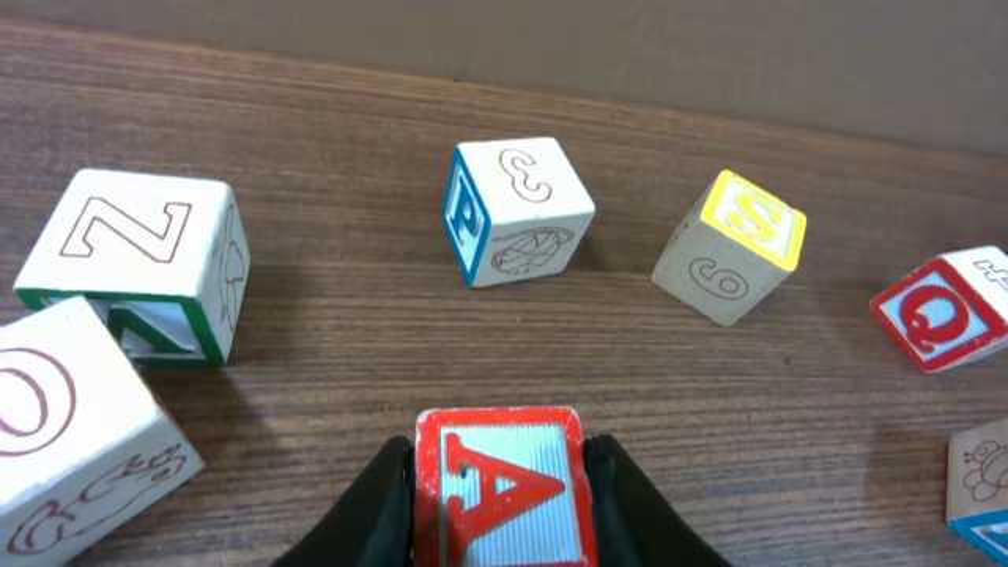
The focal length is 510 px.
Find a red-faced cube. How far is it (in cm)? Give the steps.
Position in the image: (942, 309)
Opposite edges: (929, 261), (976, 357)
Size in the image = sqrt((976 - 929)^2 + (357 - 261)^2) = 107 px
True size ≈ 3.2 cm
Depth = focal length * true size / size in the image = 510 * 3.2 / 107 = 15.3 cm
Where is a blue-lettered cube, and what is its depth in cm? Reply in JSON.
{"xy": [978, 446], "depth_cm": 14.3}
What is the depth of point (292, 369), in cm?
12.2
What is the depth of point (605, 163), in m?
0.20
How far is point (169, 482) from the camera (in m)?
0.10
